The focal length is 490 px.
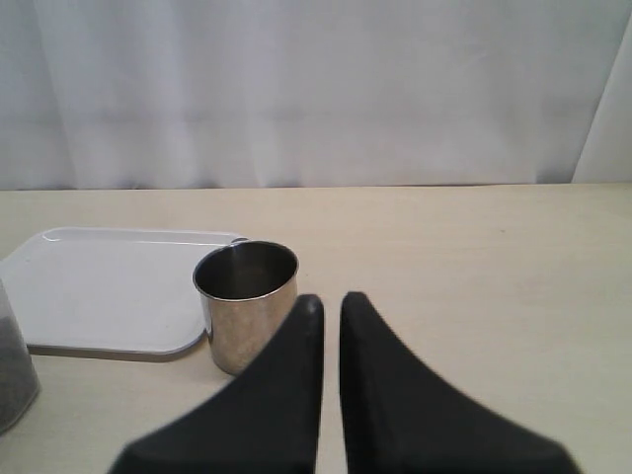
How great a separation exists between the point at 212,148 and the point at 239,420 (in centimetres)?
66.2

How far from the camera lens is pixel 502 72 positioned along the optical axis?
0.631 meters

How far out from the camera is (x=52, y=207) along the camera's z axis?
2.245 feet

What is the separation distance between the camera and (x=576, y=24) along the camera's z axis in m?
0.599

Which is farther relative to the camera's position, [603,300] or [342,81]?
[342,81]

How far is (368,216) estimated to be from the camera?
0.631 meters

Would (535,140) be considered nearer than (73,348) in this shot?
No

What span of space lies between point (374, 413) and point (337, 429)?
11.95 inches

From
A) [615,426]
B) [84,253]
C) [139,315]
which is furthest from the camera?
[84,253]

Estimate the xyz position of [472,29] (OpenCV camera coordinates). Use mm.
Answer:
(194, -233, 605)

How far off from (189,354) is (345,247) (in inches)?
8.70

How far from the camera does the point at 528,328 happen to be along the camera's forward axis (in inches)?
16.99

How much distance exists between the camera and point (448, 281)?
497mm

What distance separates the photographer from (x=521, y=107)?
25.75 inches

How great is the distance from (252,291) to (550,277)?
30.3 cm

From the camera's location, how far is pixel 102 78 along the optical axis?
65.3 cm

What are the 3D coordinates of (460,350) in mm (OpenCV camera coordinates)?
(121, 111, 409)

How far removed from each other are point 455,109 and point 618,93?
0.681 ft

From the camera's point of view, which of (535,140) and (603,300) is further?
(535,140)

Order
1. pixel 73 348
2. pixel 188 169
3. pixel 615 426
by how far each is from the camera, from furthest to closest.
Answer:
pixel 188 169, pixel 73 348, pixel 615 426

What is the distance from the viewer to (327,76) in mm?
641

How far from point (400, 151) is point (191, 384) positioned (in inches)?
17.26

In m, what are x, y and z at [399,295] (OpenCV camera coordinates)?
(0.083, 0.077, 0.478)
